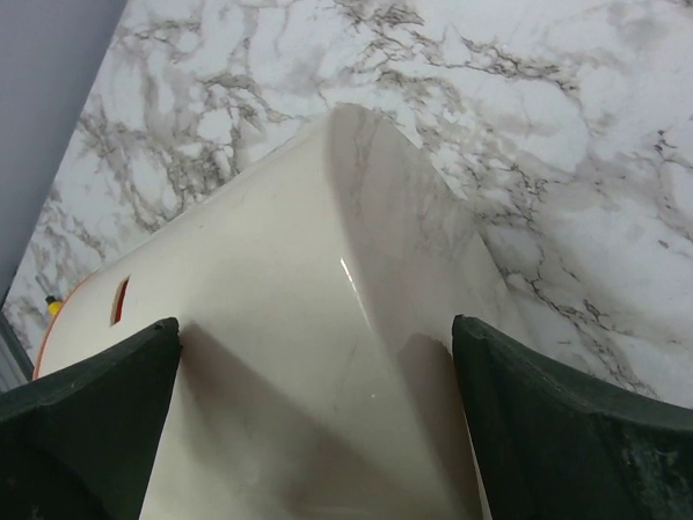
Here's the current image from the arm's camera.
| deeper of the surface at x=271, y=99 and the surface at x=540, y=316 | the surface at x=271, y=99 |
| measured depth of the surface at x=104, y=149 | 612mm |
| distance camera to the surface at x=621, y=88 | 312mm |
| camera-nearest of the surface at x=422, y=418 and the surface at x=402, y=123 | the surface at x=422, y=418 |
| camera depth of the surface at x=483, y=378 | 120mm |
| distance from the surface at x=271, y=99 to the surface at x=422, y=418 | 421mm |
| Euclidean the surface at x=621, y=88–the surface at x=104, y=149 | 600mm |
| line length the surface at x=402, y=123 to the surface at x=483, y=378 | 311mm |
